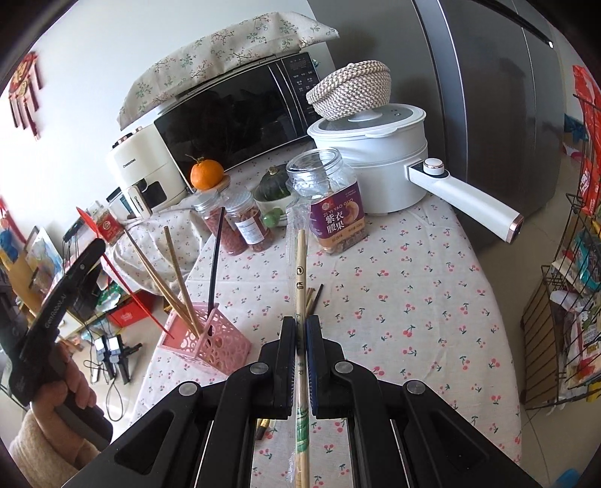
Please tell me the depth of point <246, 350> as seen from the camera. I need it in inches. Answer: 12.5 inches
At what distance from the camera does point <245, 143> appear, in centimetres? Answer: 54.7 centimetres
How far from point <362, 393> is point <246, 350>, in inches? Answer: 11.2 inches
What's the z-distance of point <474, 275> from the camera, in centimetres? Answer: 27.3 centimetres
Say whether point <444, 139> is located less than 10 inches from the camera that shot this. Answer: no
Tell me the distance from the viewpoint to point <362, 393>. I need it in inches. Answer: 2.5 inches
